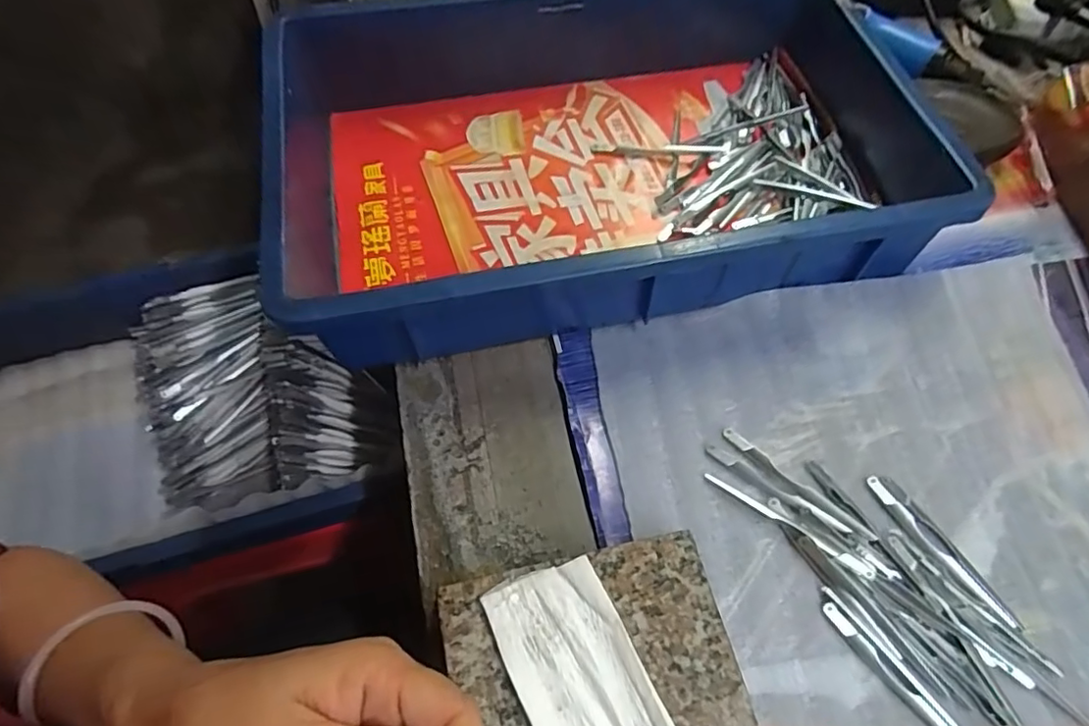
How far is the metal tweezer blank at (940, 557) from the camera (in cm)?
32.6
